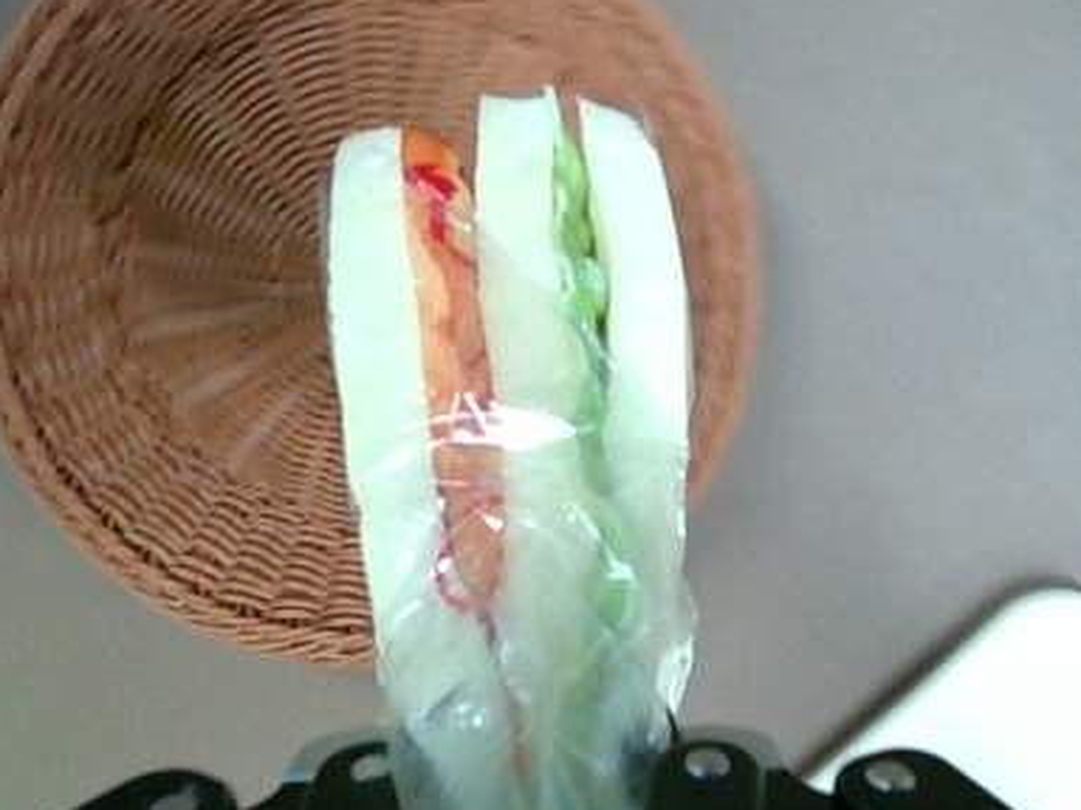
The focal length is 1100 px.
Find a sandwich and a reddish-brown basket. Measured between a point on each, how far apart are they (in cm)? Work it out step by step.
Sandwich: at (512, 472), depth ≈ 13.3 cm
Reddish-brown basket: at (159, 272), depth ≈ 43.4 cm
Difference in the image plane ≈ 18.8 cm
Depth difference = 43.4 − 13.3 = 30.1 cm
Total distance = √(difference in the image plane² + depth difference²) = √(18.8² + 30.1²) = 35.5 cm
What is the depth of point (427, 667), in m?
0.12
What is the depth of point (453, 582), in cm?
12.7
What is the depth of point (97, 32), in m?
0.39
